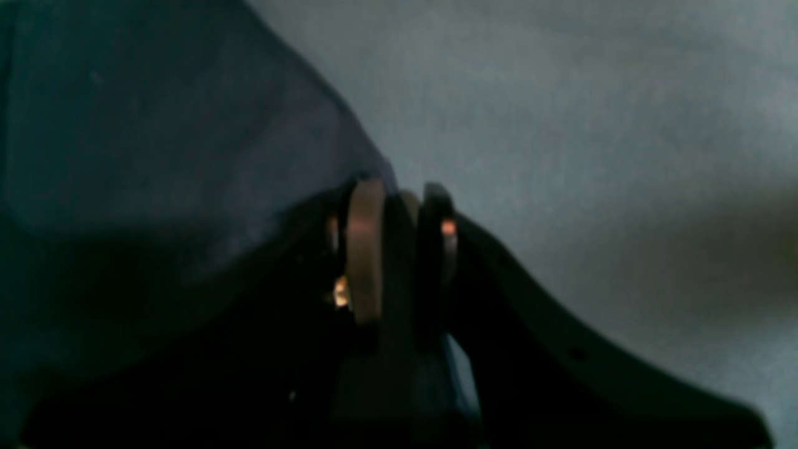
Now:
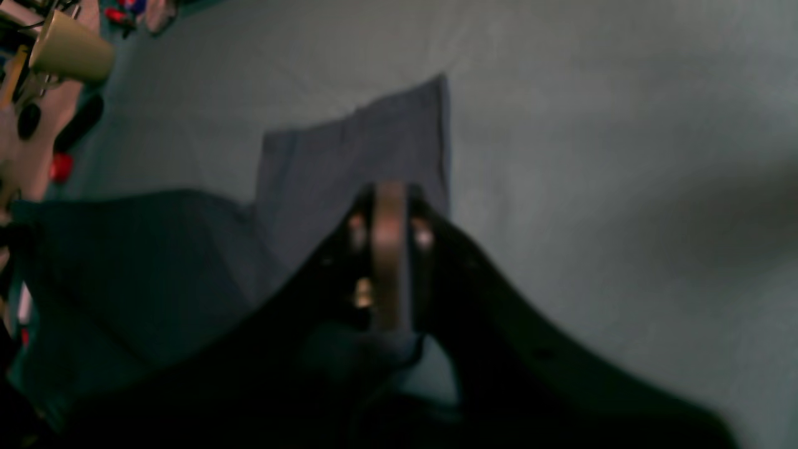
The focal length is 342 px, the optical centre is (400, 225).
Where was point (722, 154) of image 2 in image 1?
[645, 170]
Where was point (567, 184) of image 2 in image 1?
[456, 193]
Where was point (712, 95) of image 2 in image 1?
[640, 85]
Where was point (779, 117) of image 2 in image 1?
[710, 128]
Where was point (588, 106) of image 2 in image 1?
[490, 78]
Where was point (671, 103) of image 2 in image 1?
[592, 90]
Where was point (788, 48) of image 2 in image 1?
[727, 35]
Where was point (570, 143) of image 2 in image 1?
[463, 130]
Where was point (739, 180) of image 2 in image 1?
[661, 207]
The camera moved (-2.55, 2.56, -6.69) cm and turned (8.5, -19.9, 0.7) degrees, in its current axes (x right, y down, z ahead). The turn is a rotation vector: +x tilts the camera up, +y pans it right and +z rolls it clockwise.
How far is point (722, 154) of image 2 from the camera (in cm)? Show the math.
Match in image 1: (645, 170)
Lens distortion: small
Without the rotation = (645, 170) rotated by (-8.5, 19.9, -0.7) degrees = (889, 204)
Disparity in x = 889 - 722 = 167 px
Pixels from centre = 889 - 400 = 489 px
Depth = (focal length * move right - pixels from centre * move ahead) / disparity = (342 * (-2.55) - 489 * (-6.69)) / 167 = (-872.1 - (-3271.41)) / 167 = 2399.31 / 167 = 14.4 cm
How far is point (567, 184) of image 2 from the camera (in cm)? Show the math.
Match in image 1: (456, 193)
Lens distortion: small
Without the rotation = (456, 193) rotated by (-8.5, 19.9, -0.7) degrees = (591, 242)
Disparity in y = 242 - 184 = 58 px
Pixels from centre = 242 - 225 = 17 px
Depth = (focal length * move down - pixels from centre * move ahead) / disparity = (342 * 2.56 - 17 * (-6.69)) / 58 = (875.52 - (-113.73)) / 58 = 989.25 / 58 = 17.1 cm
